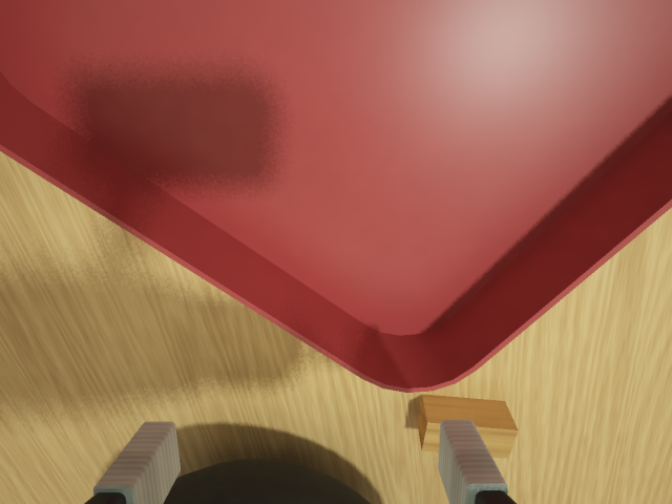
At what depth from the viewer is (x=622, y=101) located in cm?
13.9

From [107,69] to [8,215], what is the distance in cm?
9.0

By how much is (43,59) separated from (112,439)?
21.4 centimetres

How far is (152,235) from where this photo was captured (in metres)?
0.137

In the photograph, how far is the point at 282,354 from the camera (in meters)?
0.201

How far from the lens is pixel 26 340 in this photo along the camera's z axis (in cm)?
20.8

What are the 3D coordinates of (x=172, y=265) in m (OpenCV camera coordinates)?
(-0.079, 0.006, 0.183)

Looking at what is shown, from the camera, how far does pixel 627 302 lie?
176 mm

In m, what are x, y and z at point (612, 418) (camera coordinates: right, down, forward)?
(0.150, 0.090, 0.205)

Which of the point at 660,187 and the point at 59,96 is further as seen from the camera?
the point at 59,96

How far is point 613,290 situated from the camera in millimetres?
174

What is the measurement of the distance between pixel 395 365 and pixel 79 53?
17.9cm

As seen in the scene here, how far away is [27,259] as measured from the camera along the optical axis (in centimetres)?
18.7

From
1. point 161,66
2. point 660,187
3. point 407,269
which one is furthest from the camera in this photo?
point 407,269

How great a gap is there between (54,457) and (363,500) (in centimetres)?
20.5

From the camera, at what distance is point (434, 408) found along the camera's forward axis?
0.197m

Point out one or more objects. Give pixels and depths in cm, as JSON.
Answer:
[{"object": "block", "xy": [476, 410], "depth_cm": 19.8}]
